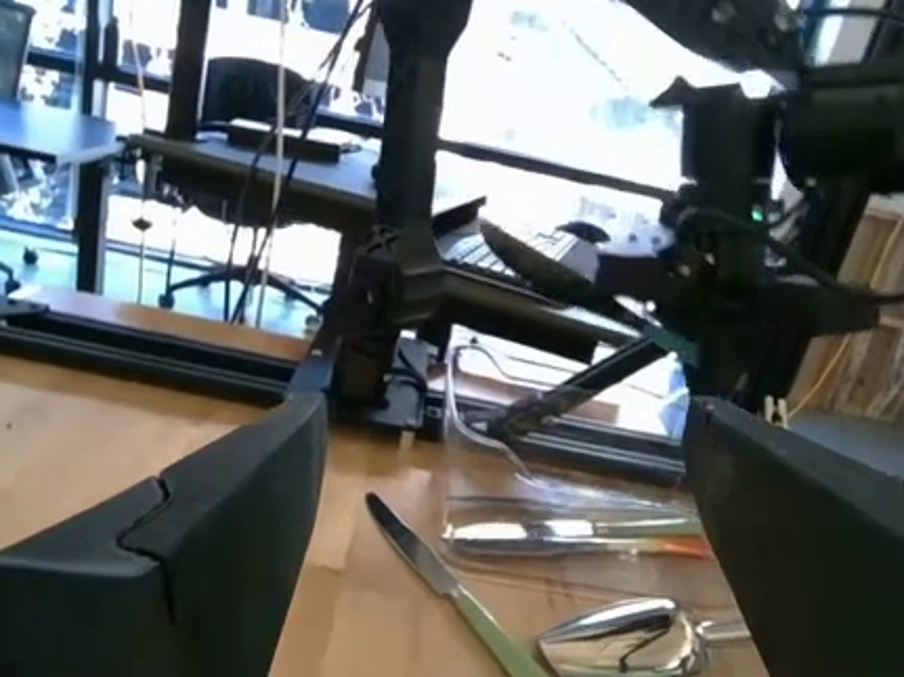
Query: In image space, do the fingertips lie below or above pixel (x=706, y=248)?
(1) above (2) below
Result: 2
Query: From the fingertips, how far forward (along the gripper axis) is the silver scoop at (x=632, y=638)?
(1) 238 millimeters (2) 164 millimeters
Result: 1
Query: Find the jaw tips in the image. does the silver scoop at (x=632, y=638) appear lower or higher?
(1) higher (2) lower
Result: 2
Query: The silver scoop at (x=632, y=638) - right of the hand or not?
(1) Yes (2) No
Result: 1
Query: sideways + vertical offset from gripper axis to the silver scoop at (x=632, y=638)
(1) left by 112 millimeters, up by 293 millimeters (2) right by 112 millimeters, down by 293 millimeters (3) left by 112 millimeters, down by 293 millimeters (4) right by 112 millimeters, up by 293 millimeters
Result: 2
